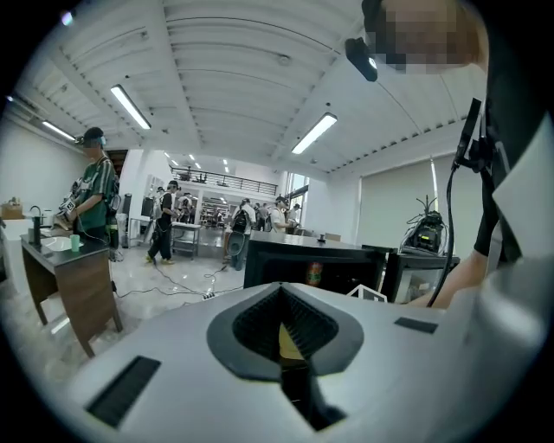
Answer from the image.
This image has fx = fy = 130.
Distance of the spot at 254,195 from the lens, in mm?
That's 4689mm.
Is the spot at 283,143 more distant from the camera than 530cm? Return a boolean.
false
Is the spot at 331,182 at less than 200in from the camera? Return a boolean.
true
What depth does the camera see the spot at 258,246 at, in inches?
Somewhere near 9.4in.
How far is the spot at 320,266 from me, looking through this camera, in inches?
16.3in or so.
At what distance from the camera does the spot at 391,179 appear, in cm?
Estimated at 204.3cm.
